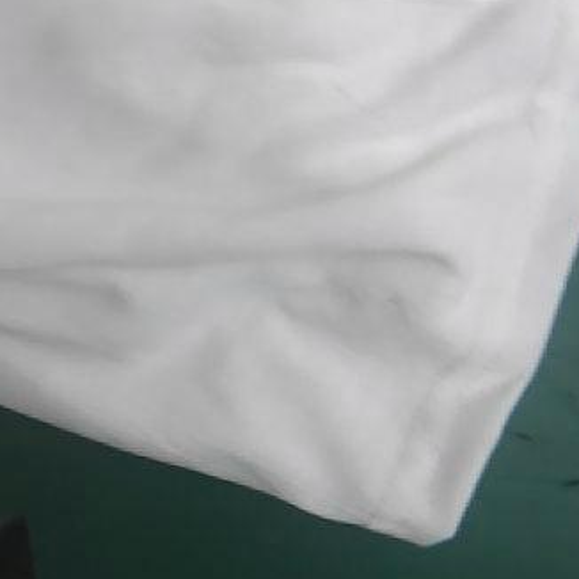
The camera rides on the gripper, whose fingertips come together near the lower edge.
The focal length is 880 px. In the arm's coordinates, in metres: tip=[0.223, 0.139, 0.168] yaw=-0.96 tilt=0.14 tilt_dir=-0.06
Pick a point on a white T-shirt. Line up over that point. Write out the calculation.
White T-shirt: pixel (235, 219)
Spot straight below the gripper: (284, 392)
Error right in the image ~ -0.011 m
Error up in the image ~ 0.040 m
Image right, in the arm's axes = (cos(yaw), sin(yaw)) = (cos(-0.96), sin(-0.96)) = (0.574, -0.819)
Image up, in the arm's axes = (-sin(yaw), cos(yaw)) = (0.819, 0.574)
Move = error right * image right + error up * image up = -0.011 * (0.574, -0.819) + 0.040 * (0.819, 0.574) = (0.026, 0.032) m
Goal = tip + move = (0.223, 0.139) + (0.026, 0.032) = (0.249, 0.171) m
Distance to move = sqrt(0.026**2 + 0.032**2) = 0.041 m
Lined up before the move (within 0.02 m)? 0.041 >= 0.02, so no
